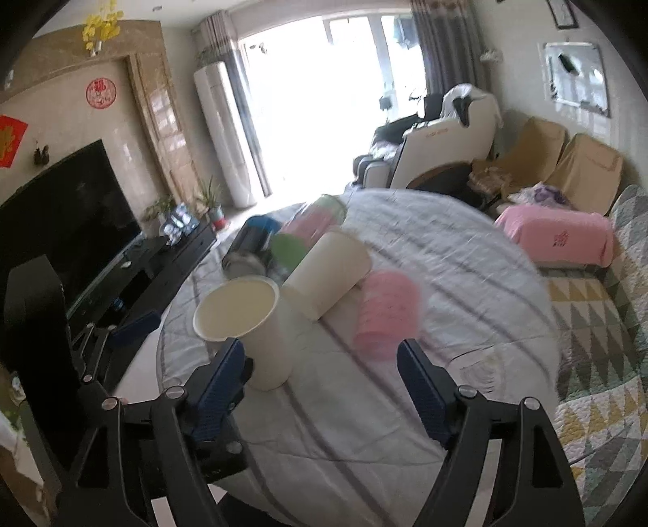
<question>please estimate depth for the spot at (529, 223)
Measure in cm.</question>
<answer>57.3 centimetres.</answer>
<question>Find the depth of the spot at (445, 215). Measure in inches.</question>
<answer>15.2 inches.</answer>
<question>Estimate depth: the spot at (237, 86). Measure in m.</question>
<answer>1.971 metres.</answer>
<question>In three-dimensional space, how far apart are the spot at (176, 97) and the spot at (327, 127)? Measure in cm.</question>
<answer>174.3 centimetres.</answer>
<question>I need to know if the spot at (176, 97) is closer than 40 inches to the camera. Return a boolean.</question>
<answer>False</answer>
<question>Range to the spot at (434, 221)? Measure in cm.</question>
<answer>37.6 centimetres.</answer>
